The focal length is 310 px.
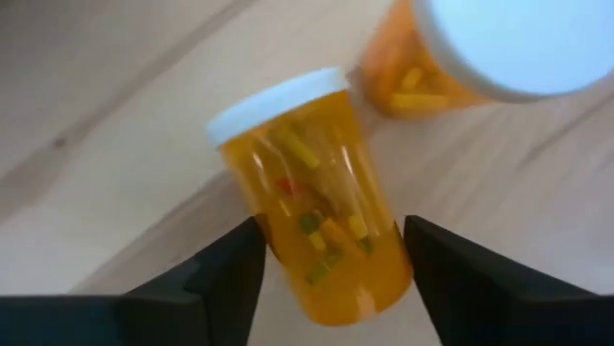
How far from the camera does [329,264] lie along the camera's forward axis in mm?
87

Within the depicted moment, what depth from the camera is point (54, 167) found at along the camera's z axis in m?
0.115

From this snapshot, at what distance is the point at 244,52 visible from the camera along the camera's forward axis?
0.387 feet

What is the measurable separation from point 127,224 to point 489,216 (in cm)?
14.4

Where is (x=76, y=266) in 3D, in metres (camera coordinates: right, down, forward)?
(-0.087, 0.035, 0.117)

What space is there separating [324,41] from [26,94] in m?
0.111

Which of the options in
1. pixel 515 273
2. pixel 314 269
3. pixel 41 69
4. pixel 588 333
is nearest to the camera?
pixel 588 333

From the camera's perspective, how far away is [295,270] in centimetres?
9.1

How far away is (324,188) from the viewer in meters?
0.084

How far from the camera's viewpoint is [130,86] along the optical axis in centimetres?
11.6

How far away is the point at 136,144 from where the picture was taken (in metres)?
0.117

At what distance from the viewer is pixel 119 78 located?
11.5 centimetres

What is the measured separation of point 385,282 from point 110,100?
0.115 meters

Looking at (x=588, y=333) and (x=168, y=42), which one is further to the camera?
(x=168, y=42)

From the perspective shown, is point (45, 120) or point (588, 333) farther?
point (45, 120)

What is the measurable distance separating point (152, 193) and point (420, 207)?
0.343ft

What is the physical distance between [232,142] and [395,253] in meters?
0.057

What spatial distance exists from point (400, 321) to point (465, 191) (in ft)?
0.195

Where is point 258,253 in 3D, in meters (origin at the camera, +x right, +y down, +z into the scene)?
(-0.015, 0.024, 0.093)

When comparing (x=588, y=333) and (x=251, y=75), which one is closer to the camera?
(x=588, y=333)

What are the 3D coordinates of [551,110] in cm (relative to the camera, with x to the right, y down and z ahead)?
(10.1, -2.5, 12.7)

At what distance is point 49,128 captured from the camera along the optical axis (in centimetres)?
11.4

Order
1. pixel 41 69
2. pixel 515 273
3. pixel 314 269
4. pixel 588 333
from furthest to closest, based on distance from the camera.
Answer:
pixel 41 69, pixel 314 269, pixel 515 273, pixel 588 333
